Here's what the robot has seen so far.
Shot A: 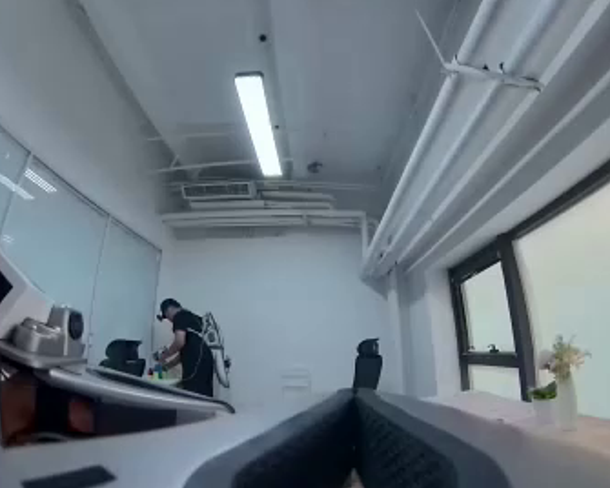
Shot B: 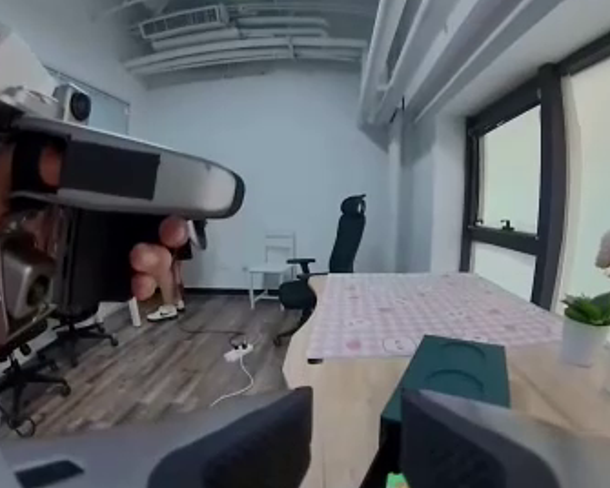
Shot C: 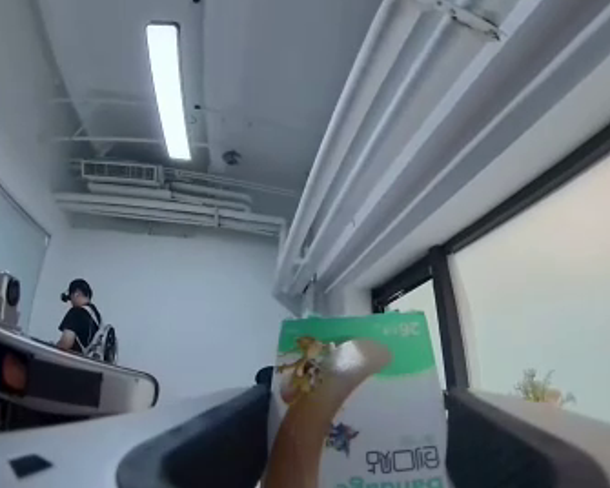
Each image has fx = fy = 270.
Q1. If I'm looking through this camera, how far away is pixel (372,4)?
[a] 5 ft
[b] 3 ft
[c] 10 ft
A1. a

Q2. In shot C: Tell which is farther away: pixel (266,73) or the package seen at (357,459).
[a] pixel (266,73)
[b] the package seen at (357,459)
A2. a

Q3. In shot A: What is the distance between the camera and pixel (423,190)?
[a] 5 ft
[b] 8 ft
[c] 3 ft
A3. a

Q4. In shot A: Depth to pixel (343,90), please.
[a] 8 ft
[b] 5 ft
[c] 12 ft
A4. a

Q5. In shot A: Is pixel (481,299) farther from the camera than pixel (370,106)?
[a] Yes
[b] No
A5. b

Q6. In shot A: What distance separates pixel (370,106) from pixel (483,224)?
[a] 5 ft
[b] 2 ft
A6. a

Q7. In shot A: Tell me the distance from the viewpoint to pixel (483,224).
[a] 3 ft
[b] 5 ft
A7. b

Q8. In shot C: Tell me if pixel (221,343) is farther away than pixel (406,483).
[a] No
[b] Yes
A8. b

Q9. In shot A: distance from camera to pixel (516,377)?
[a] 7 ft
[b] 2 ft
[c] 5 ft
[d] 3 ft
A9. c

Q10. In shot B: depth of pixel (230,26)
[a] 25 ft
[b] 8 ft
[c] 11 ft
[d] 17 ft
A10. b

